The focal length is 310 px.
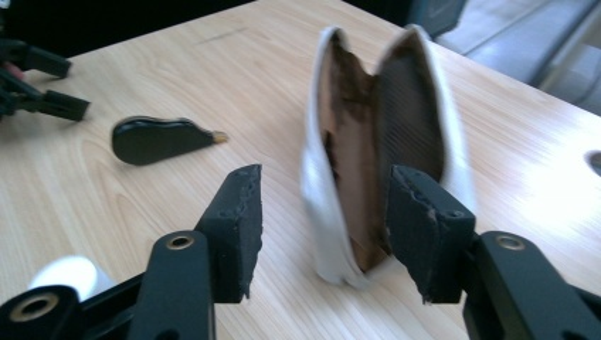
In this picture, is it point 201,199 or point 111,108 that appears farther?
point 111,108

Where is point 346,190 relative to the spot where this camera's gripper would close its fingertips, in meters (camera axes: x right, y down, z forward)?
(0.033, 0.012, 0.167)

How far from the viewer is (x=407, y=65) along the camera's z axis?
0.853 feet

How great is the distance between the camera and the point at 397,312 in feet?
0.70

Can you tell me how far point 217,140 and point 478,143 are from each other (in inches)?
10.79

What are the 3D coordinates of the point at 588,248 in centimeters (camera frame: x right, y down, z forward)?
(23.7, 6.5, 25.1)

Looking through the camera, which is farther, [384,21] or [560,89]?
[560,89]

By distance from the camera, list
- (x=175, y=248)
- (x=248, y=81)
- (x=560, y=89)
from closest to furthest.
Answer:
(x=175, y=248) < (x=248, y=81) < (x=560, y=89)

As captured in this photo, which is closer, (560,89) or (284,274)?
(284,274)

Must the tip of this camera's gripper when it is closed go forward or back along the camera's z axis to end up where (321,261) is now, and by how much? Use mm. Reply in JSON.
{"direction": "forward", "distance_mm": 90}

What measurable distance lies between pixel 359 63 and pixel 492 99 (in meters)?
0.19

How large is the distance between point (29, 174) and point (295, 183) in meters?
0.24

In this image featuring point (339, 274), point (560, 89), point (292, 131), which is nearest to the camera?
point (339, 274)

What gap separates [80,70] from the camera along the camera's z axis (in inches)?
15.43

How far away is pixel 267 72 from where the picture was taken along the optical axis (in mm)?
398

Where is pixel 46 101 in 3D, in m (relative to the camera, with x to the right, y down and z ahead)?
(-0.241, -0.065, 0.291)

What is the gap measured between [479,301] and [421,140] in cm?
16.4

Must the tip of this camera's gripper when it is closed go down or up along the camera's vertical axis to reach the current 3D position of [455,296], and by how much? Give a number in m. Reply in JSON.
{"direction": "down", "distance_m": 0.025}

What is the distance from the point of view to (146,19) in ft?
1.93

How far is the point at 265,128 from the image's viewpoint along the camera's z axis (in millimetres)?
331

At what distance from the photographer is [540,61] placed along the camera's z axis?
1.35 m

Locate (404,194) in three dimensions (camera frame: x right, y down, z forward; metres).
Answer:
(0.029, 0.007, 0.086)

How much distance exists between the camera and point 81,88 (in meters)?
0.37

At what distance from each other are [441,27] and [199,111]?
172.0 cm

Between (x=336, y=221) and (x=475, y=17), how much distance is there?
2.38 m

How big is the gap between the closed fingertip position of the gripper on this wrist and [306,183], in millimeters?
51

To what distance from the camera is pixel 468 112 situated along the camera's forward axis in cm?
36.1
